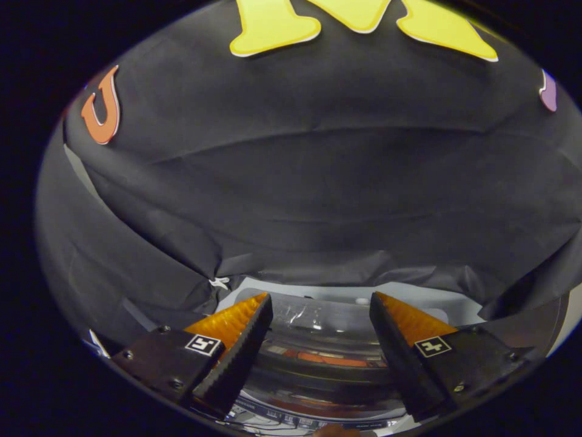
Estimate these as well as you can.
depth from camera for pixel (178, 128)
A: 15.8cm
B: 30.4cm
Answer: B: 30.4cm
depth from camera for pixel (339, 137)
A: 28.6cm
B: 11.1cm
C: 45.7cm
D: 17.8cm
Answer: A: 28.6cm
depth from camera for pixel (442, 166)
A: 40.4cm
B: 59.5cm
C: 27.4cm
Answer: C: 27.4cm
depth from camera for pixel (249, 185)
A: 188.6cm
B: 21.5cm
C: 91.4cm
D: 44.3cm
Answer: D: 44.3cm
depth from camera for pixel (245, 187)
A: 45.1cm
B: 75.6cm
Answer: A: 45.1cm
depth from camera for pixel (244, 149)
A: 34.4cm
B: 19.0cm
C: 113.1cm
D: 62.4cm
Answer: A: 34.4cm
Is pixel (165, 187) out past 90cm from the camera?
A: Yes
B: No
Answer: B: No
